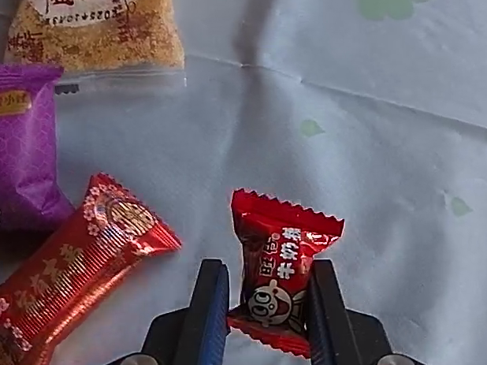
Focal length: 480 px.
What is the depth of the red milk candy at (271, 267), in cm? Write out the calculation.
Physical size ≈ 3.5 cm
Edge pixels: (252, 339), (290, 202)
Apparent size = √((290 - 252)² + (339 - 202)²) = 142 px
Depth = focal length · physical size / apparent size = 480 · 3.5 / 142 = 11.8 cm
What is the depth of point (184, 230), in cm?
15.9
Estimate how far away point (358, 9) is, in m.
0.200
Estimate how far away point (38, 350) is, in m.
0.126
